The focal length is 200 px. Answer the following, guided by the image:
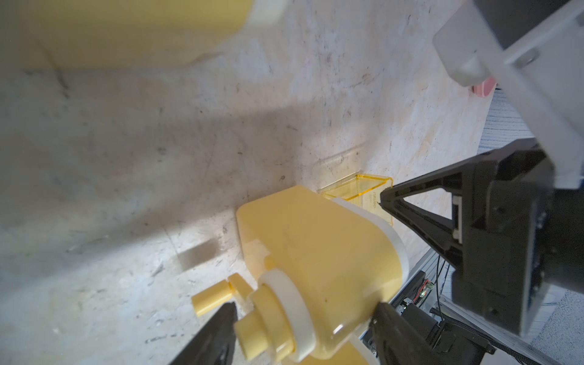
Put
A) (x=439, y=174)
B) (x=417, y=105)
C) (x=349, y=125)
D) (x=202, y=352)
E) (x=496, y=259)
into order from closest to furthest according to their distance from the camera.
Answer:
1. (x=202, y=352)
2. (x=496, y=259)
3. (x=439, y=174)
4. (x=349, y=125)
5. (x=417, y=105)

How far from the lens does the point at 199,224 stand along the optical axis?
11.2cm

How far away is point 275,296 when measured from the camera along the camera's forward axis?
74 millimetres

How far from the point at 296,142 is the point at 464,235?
104 millimetres

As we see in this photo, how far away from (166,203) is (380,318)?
108 millimetres

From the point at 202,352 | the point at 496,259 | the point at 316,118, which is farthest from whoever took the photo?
the point at 316,118

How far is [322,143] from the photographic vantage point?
0.15 meters

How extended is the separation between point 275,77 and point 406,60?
14.3 cm

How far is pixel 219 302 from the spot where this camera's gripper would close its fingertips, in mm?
42

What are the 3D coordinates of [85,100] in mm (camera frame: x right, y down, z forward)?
(-75, -29, 73)

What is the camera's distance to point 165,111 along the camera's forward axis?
8.8cm

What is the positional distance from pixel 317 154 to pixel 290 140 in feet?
0.09

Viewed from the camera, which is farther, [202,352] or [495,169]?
[495,169]

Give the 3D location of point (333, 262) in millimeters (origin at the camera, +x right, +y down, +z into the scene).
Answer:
(15, 28, 81)

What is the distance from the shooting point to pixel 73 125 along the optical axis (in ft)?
0.24

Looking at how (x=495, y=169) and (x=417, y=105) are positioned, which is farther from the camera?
(x=417, y=105)

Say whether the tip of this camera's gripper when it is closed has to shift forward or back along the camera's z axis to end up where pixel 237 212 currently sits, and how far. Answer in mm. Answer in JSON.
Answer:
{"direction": "forward", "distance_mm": 25}

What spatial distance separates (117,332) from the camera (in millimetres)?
103

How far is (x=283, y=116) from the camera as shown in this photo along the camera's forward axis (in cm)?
12.4

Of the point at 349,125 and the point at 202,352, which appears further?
the point at 349,125

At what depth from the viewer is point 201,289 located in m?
0.12

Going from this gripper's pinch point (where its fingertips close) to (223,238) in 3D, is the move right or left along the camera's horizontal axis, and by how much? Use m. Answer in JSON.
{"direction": "left", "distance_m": 0.044}

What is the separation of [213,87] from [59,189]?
6.9 cm

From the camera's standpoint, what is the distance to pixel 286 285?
7.6 cm

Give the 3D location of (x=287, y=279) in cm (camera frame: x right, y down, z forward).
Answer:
(-0.3, 3.2, 7.7)

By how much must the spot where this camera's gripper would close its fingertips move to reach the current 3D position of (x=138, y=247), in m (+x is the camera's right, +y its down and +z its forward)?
(-0.075, -0.024, 0.002)

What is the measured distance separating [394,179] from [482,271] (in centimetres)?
15.5
